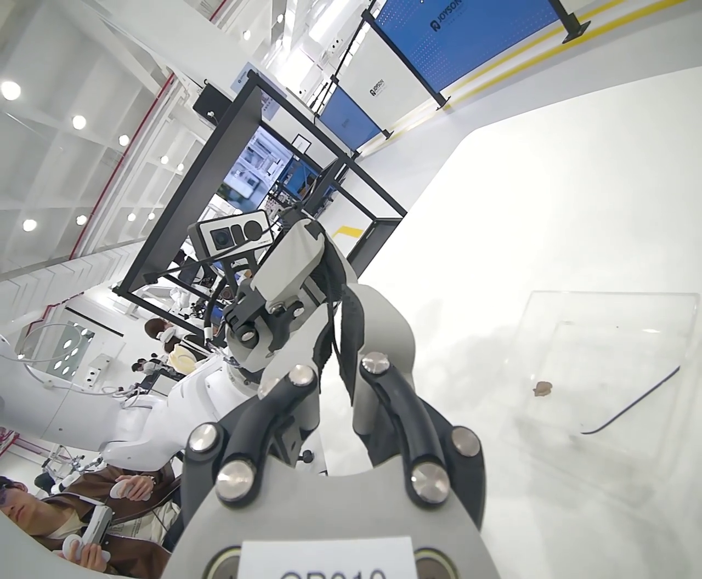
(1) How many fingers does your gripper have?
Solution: My gripper has two fingers.
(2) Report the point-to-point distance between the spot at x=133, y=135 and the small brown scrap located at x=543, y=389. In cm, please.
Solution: 520.2 cm
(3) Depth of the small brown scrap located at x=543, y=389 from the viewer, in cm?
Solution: 19.4 cm
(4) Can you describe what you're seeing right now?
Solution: My gripper is over a white table holding a clear plastic container, a small brown piece and a thin dark strip, with another robot arm, people and blue and white barriers in a large indoor space beyond.
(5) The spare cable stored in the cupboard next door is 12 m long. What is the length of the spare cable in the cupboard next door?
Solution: The spare cable is 12 m long.
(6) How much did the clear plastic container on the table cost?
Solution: I can't tell its price from the photo.
